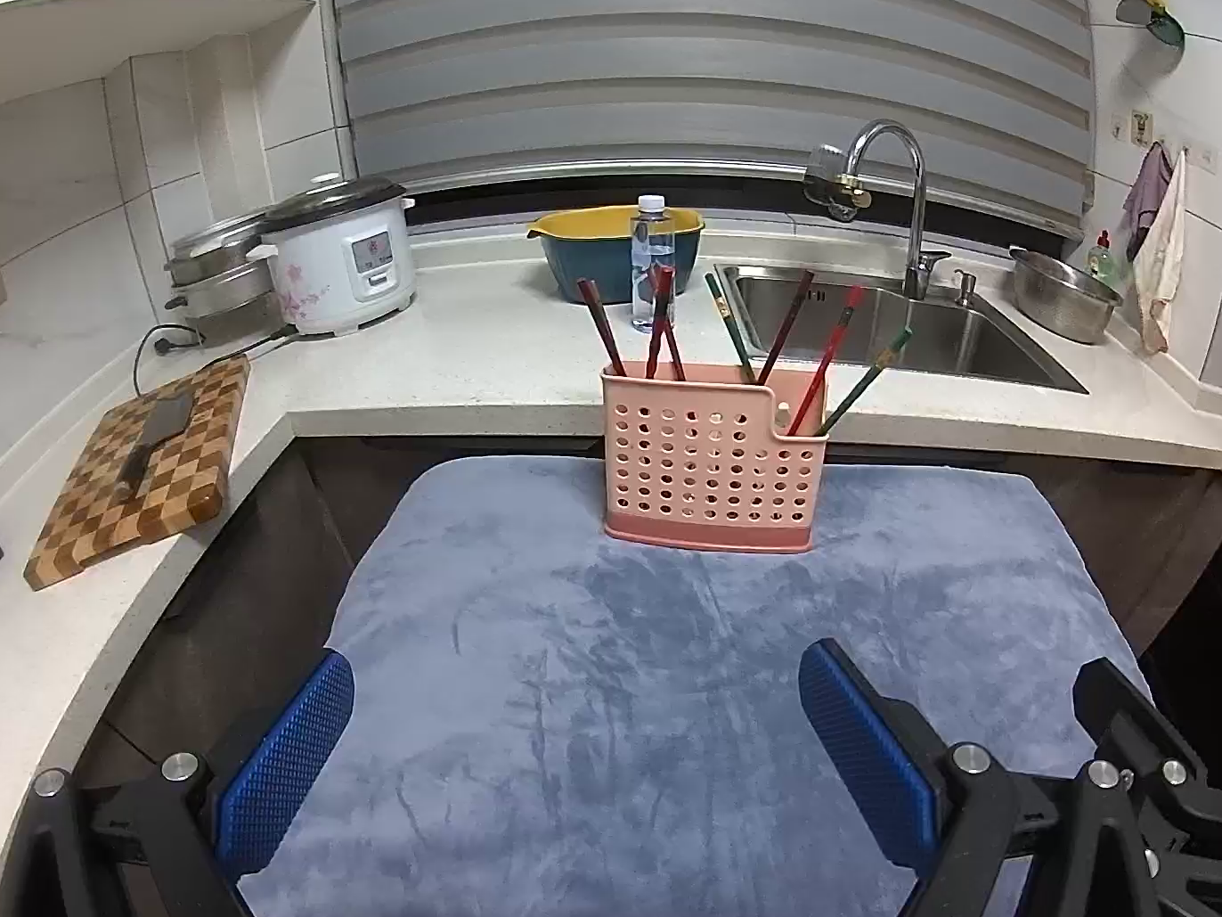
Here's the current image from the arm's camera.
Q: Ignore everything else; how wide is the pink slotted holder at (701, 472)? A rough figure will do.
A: 18 cm.
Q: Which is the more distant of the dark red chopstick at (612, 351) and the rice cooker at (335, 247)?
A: The rice cooker.
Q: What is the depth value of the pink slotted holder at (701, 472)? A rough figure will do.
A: 43 cm.
